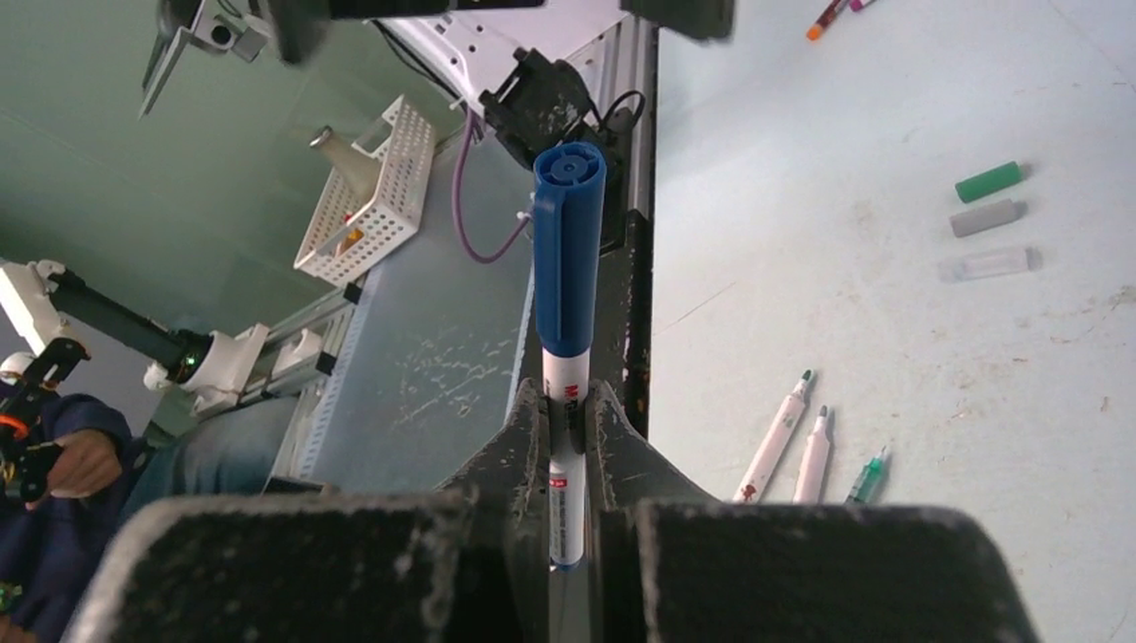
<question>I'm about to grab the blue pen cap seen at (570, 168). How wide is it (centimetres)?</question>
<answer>1.1 cm</answer>
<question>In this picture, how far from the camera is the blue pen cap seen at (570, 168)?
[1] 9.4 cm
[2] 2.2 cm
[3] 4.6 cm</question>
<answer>1</answer>
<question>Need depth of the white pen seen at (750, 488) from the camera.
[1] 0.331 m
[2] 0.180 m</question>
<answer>1</answer>
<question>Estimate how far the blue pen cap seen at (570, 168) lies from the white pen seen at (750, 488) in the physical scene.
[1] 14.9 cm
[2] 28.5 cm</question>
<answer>2</answer>
